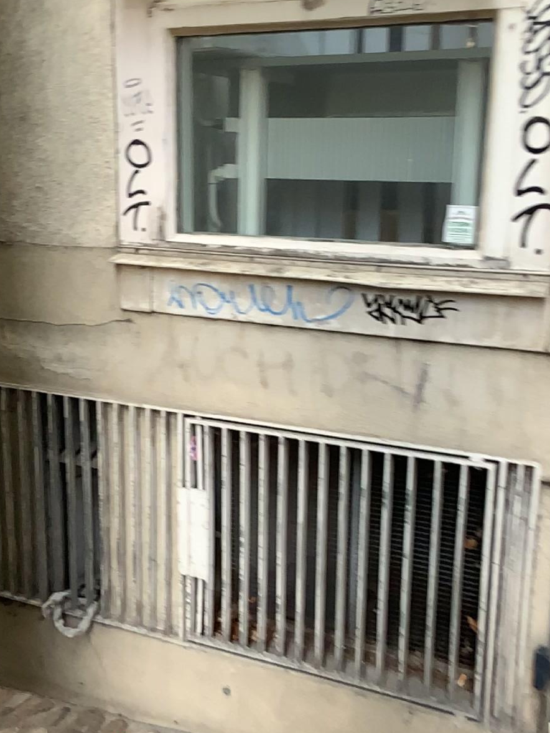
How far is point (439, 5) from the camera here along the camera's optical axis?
1.95 m

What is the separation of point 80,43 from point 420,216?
915 millimetres

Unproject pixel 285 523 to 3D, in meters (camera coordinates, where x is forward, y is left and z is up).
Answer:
(2.29, -0.02, -0.36)

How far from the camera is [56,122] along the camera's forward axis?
2.42 meters

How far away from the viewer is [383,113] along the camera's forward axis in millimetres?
2254

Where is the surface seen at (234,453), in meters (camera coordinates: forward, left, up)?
(2.44, 0.10, -0.22)

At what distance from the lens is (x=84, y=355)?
2.50 m

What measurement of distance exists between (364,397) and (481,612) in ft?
1.79

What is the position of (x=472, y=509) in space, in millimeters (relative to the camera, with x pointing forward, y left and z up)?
(2124, -424, -308)

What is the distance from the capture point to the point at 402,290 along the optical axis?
80.7 inches

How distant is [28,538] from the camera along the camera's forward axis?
2714mm

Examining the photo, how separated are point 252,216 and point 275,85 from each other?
0.30 metres

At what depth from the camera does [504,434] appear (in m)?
2.00

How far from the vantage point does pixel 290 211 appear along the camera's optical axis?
7.13 feet

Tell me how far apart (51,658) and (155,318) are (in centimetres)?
105

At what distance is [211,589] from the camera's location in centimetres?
247

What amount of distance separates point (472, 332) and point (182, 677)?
119 centimetres
